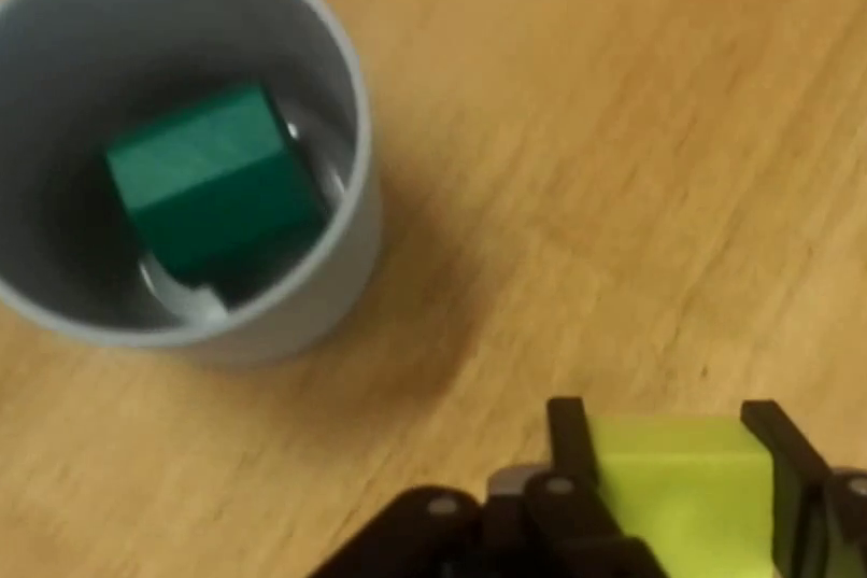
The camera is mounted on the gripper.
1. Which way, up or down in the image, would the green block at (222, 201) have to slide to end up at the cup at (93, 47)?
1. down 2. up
2
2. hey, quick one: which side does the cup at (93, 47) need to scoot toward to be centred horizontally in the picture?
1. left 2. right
2
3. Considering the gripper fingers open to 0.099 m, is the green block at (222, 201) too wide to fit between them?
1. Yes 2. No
2
